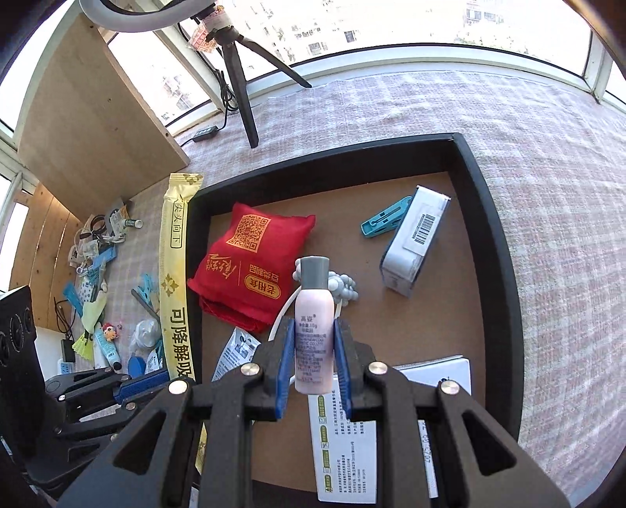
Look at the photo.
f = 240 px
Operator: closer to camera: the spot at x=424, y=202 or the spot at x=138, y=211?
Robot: spot at x=424, y=202
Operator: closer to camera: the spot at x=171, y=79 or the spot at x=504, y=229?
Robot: spot at x=504, y=229
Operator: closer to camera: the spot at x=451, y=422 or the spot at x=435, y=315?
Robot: spot at x=451, y=422
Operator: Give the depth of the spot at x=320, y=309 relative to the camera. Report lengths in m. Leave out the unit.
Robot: 0.112
